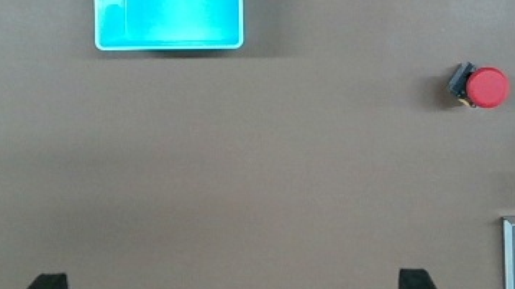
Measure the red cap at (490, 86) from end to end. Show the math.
Actual size ≈ 3.9 cm
Edge pixels: (466, 86), (508, 86)
Apparent size = 508 - 466 = 42 px
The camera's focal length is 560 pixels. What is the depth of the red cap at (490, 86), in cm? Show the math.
Distance = focal length * actual size / apparent size = 560 * 3.9 / 42 = 52.0 cm
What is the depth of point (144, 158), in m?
0.611
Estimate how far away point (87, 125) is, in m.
0.612
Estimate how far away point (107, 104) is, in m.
0.610
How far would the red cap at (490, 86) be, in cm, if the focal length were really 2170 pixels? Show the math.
Distance = focal length * actual size / apparent size = 2170 * 3.9 / 42 = 201.5 cm
